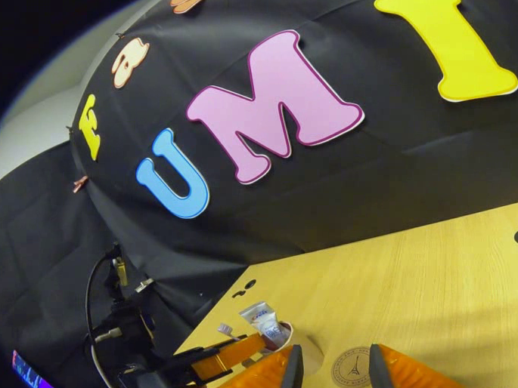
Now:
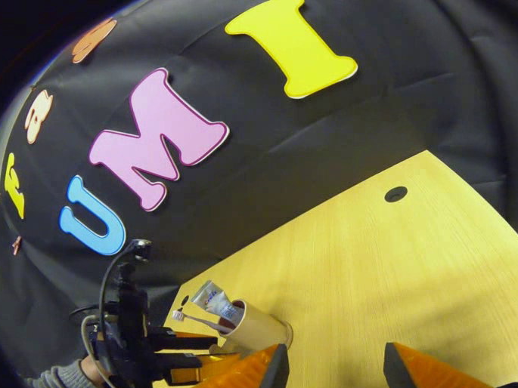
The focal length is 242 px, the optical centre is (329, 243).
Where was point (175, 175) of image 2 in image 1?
[286, 152]
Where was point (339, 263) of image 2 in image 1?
[453, 299]
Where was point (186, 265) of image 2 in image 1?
[264, 248]
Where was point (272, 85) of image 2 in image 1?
[423, 79]
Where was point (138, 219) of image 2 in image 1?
[228, 189]
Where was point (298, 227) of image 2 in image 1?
[407, 242]
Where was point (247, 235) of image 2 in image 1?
[345, 236]
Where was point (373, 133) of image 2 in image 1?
[517, 161]
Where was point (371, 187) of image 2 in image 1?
[499, 220]
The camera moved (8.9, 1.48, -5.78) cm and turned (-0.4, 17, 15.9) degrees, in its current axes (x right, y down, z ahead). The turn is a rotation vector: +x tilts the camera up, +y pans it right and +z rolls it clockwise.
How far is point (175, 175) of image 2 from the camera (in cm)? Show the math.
Same point in image 1: (286, 152)
Lens distortion: too large to triangulate
Depth by eye ≈ 48.5 cm
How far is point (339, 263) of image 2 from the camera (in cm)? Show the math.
Same point in image 1: (453, 299)
Lens distortion: too large to triangulate
Depth by eye ≈ 43.7 cm
